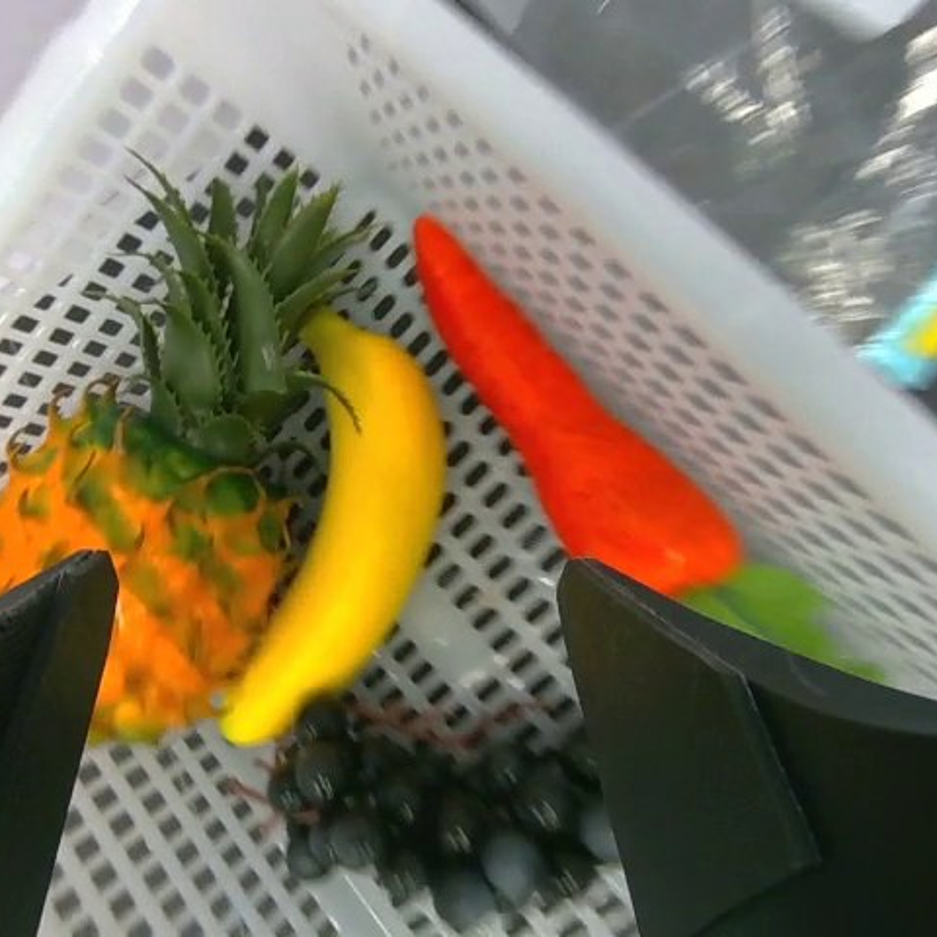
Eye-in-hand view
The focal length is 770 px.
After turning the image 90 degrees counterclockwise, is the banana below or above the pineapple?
above
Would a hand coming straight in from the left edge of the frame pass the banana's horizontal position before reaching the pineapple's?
no
